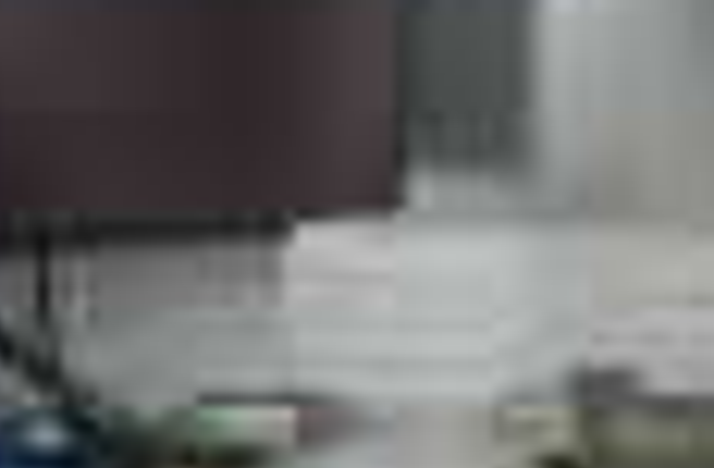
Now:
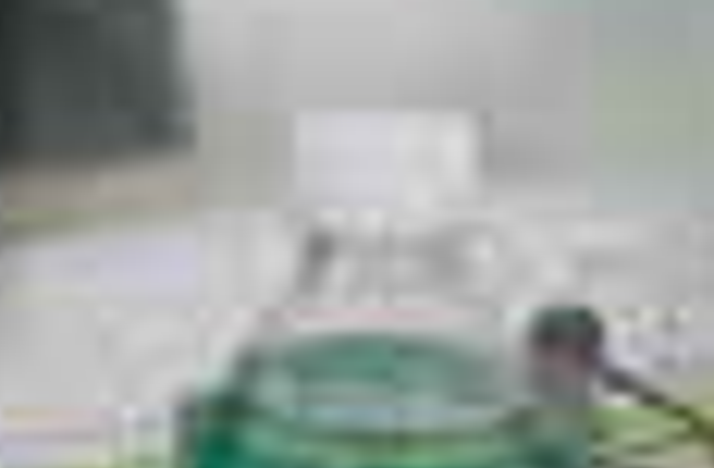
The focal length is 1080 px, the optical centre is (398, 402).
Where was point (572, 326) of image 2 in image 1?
out of view
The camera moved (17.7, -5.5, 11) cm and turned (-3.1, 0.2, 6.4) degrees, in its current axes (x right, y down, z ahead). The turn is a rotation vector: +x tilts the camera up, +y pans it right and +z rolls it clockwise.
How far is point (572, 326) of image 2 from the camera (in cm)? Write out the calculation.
In image 1: out of view, so can't triangulate
Depth ≈ 50.7 cm
